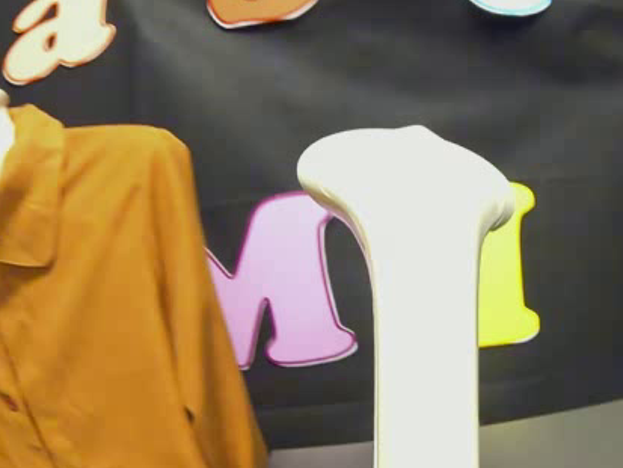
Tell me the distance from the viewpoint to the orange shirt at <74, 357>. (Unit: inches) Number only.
14.6

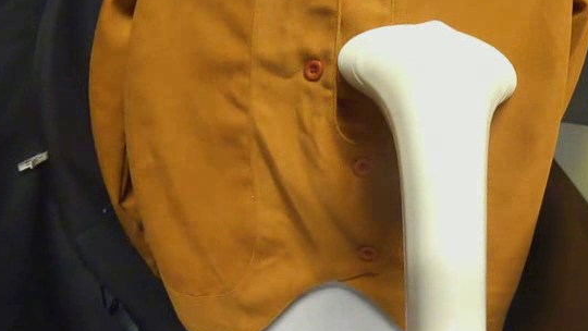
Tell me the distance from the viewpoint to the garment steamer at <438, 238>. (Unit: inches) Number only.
4.5

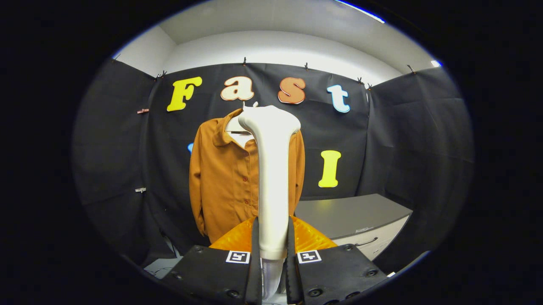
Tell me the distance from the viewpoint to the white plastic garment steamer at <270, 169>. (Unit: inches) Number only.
5.0

